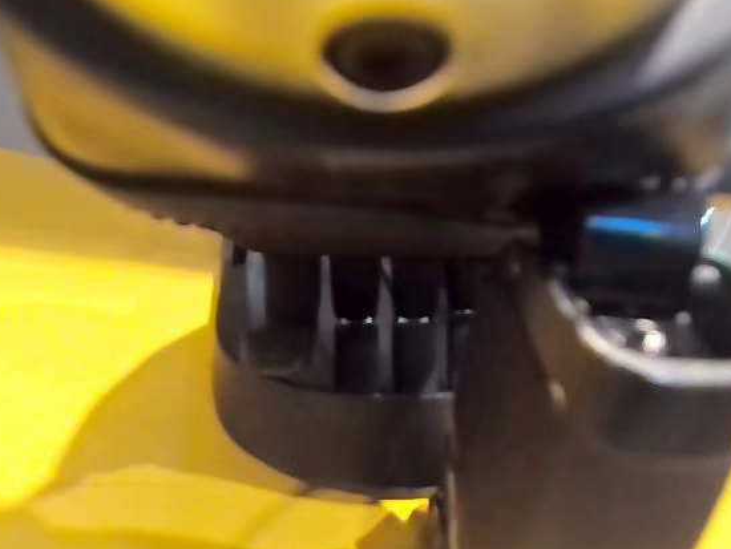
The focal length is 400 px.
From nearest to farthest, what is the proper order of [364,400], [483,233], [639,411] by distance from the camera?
1. [639,411]
2. [483,233]
3. [364,400]

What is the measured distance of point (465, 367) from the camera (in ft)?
0.21

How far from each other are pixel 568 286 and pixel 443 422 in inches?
2.10

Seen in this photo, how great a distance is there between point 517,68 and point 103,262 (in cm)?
21.0

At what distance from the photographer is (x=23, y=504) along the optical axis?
0.312 feet

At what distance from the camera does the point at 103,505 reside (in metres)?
0.10

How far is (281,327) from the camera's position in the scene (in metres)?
0.09

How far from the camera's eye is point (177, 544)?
96mm

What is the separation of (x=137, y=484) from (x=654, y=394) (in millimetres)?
123

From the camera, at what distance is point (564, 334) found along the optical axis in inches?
1.74

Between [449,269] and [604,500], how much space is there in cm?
5.8

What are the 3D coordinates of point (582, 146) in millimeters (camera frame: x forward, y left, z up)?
(47, -26, 15)

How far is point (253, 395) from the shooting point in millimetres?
93

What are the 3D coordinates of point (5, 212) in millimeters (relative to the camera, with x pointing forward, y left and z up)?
(219, 191, 33)

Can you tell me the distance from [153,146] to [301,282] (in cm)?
4.4

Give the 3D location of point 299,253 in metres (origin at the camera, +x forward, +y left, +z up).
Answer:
(0.081, 0.013, 0.004)

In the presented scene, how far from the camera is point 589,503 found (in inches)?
1.72

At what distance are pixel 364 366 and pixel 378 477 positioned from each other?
2.8 cm

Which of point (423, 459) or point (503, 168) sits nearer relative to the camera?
point (503, 168)

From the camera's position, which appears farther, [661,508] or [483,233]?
[483,233]

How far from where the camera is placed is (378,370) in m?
0.09

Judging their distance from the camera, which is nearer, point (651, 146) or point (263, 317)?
point (651, 146)

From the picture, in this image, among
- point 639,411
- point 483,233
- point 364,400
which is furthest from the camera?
point 364,400
